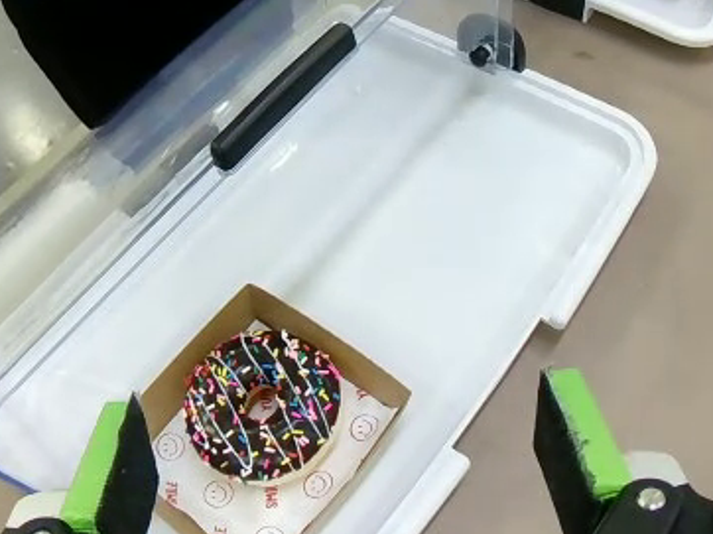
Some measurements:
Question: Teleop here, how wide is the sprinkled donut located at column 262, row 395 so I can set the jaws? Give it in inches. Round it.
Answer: 4

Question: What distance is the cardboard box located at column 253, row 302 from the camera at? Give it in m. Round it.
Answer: 0.45

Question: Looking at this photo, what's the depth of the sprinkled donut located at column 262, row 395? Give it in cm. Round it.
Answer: 40

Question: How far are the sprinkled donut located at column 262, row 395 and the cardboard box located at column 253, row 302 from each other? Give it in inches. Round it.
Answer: 3

